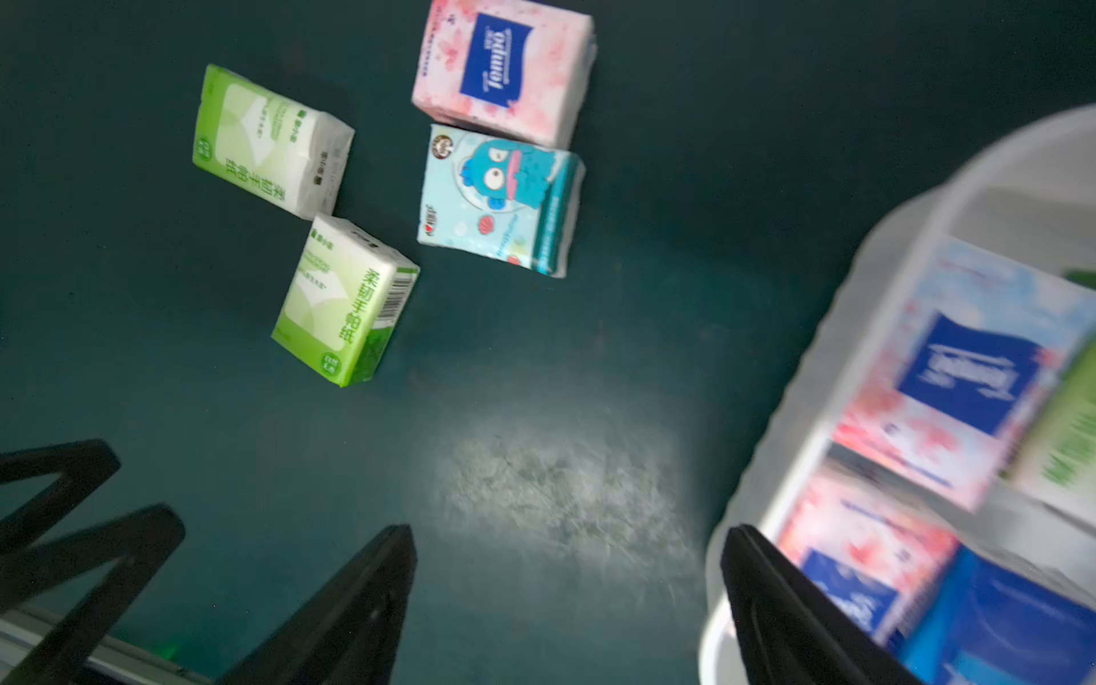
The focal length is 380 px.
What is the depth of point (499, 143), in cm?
18.5
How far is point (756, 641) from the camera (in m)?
0.085
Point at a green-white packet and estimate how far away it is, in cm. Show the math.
Pixel: (275, 146)
Edge pixels: (247, 189), (287, 98)
Apparent size = √((287 - 247)² + (189 - 98)²) = 99 px
Real size ≈ 5.1 cm
Distance = focal length × real size / apparent size = 380 × 5.1 / 99 = 19.6 cm
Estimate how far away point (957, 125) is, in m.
0.172
